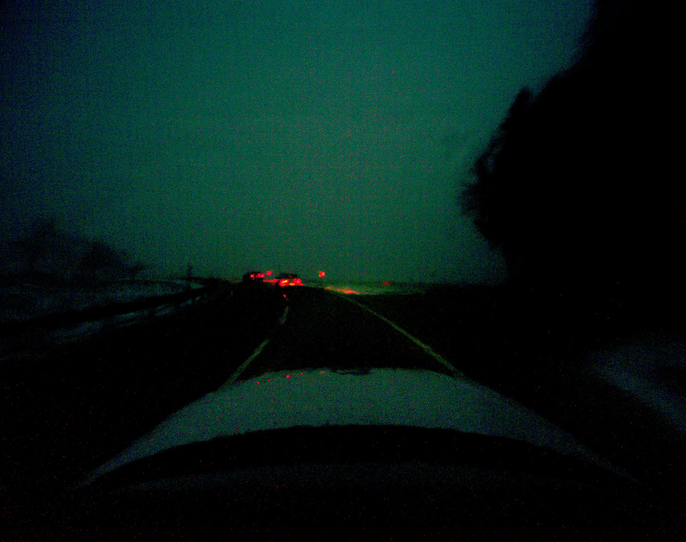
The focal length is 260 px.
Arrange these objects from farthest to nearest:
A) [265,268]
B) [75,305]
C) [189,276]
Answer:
[265,268] > [75,305] > [189,276]

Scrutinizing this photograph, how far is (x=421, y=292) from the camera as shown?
72.9 feet

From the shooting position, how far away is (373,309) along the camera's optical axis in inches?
407

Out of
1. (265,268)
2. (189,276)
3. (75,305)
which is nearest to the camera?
(189,276)

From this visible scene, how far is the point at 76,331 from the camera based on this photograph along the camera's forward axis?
896cm

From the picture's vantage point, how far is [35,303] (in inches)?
551

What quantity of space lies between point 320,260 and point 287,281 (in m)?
4.71

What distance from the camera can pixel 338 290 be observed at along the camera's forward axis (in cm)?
2021

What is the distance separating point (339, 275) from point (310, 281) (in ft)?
9.25

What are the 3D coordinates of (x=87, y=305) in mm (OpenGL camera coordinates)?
(-14346, -1975, -14147)

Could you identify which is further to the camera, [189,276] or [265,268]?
[265,268]

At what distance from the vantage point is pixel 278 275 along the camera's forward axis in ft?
115

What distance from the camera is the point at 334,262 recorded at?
25216 millimetres

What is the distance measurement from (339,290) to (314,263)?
21.0ft

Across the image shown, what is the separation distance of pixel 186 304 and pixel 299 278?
1088 cm

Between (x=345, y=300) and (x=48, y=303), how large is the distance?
16.9 metres

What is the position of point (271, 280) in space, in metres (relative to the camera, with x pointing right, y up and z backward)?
(-11.62, -1.63, -39.30)

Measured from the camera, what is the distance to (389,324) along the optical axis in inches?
297

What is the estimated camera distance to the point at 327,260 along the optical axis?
25250 millimetres

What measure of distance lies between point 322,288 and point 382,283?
17.3 ft

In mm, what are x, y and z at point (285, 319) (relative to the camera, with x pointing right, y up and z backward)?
(-2140, -1693, -8901)
